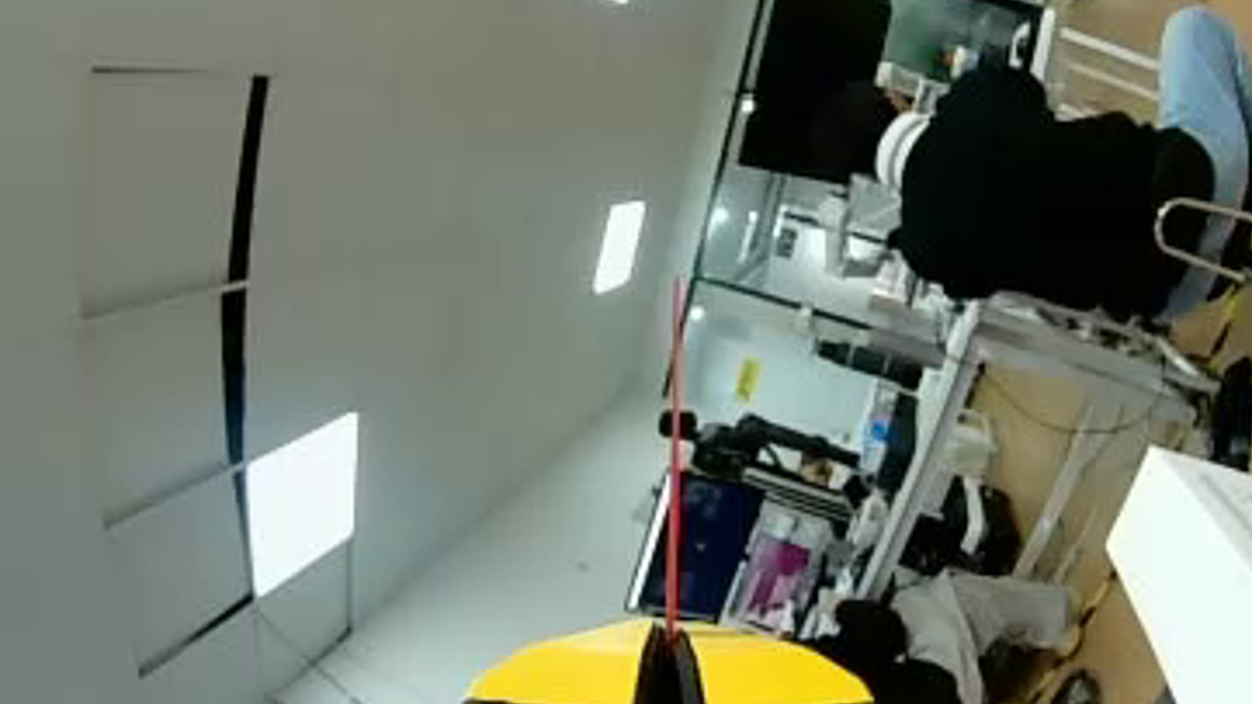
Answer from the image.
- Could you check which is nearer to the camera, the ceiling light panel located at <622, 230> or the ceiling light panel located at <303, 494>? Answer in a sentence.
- Of the two, the ceiling light panel located at <622, 230> and the ceiling light panel located at <303, 494>, the one nearest the camera is the ceiling light panel located at <303, 494>.
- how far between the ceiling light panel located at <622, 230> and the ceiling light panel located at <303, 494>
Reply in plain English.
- Straight-line distance, the ceiling light panel located at <622, 230> to the ceiling light panel located at <303, 494>: 296.1 cm.
